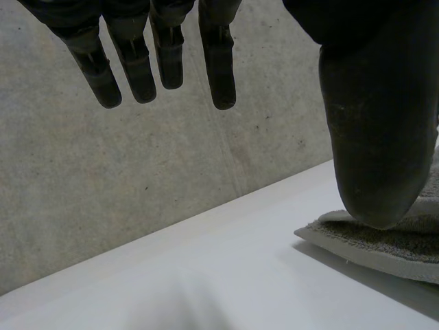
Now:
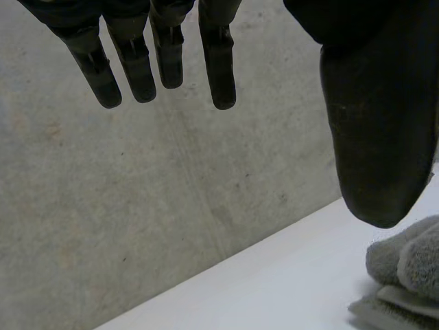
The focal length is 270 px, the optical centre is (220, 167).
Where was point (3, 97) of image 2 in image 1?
[28, 19]
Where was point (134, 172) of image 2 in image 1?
[157, 106]
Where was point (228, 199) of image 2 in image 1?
[247, 140]
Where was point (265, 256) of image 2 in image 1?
[280, 193]
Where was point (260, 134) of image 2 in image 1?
[284, 76]
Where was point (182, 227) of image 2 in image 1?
[202, 163]
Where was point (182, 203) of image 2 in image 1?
[202, 140]
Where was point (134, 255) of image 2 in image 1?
[156, 185]
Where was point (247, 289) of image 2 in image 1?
[264, 217]
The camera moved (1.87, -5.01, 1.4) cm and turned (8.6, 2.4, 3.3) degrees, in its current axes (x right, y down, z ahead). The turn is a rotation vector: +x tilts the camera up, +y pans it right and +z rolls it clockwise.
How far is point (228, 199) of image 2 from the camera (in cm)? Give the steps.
In image 1: (247, 140)
Lens distortion: small
Corrected for the turn = (247, 140) rotated by (-8.6, -2.4, -3.3) degrees = (235, 179)
Parallax in y = 179 − 199 = -20 px
Pixels from centre = 179 − 167 = 12 px
Depth = (focal length × move down − pixels from centre × move ahead) ÷ parallax = (270 × (-5.01) − 12 × 1.4) ÷ (-20) = (-1352.7 − 16.8) ÷ (-20) = -1369.5 ÷ (-20) = 68.5 cm
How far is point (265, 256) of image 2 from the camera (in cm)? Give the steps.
In image 1: (280, 193)
Lens distortion: small
Corrected for the turn = (280, 193) rotated by (-8.6, -2.4, -3.3) degrees = (272, 231)
Parallax in y = 231 − 256 = -25 px
Pixels from centre = 231 − 167 = 64 px
Depth = (focal length × move down − pixels from centre × move ahead) ÷ parallax = (270 × (-5.01) − 64 × 1.4) ÷ (-25) = (-1352.7 − 89.6) ÷ (-25) = -1442.3 ÷ (-25) = 57.7 cm
